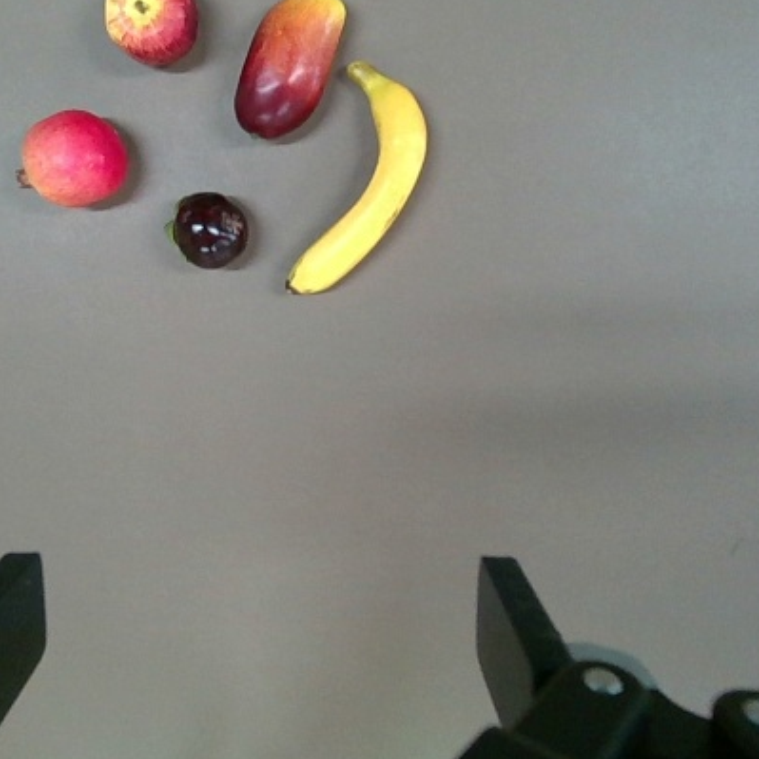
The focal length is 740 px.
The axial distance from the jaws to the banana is 17 inches.
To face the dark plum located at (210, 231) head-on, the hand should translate 3 inches left and 4 inches up.
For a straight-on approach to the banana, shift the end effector 2 inches right and 3 inches up.
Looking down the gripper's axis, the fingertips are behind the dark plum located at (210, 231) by 16 inches.
